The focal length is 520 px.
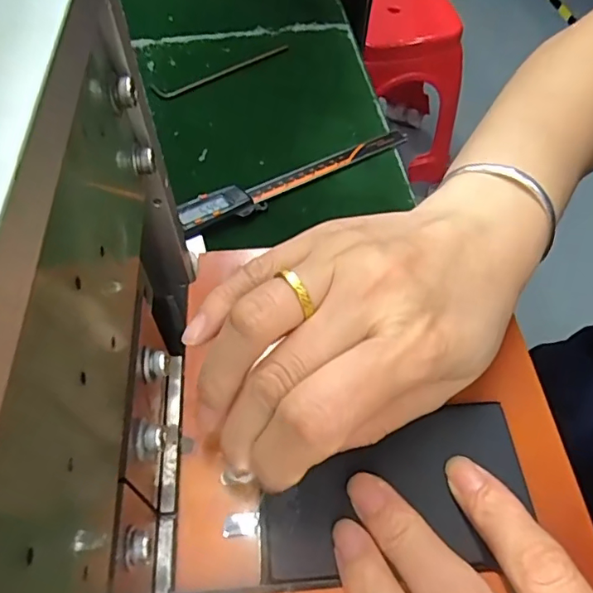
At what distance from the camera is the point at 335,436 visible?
0.454 ft

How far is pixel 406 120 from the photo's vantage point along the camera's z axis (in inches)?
63.07

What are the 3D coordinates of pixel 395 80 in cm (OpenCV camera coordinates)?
(22.6, -49.3, 118.0)

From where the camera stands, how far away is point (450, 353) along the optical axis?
15.8 centimetres

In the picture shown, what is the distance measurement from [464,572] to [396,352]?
0.204 ft

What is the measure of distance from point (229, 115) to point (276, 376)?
38.1 cm

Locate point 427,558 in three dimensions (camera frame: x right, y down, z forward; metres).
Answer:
(0.037, 0.074, 0.147)

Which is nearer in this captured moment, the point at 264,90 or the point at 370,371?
the point at 370,371

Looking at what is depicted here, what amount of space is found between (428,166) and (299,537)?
128.8 centimetres

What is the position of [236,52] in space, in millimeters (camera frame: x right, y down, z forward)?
(-62, -253, 537)

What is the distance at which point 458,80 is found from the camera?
118.9 centimetres

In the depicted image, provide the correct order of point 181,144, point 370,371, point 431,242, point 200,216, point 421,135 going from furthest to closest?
point 421,135
point 181,144
point 200,216
point 431,242
point 370,371

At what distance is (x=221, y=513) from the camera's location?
17.5 centimetres

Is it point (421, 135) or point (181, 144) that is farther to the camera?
point (421, 135)

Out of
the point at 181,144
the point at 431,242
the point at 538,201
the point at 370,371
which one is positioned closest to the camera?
the point at 370,371

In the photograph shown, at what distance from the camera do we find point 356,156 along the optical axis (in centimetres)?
43.8

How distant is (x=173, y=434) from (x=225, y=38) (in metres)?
0.484

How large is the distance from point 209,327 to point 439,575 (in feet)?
0.329

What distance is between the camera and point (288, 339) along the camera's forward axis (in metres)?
0.155

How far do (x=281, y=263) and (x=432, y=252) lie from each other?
51 millimetres

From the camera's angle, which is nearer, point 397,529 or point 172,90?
point 397,529

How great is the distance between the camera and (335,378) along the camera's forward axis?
145 millimetres

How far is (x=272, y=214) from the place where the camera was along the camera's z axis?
40.4 cm
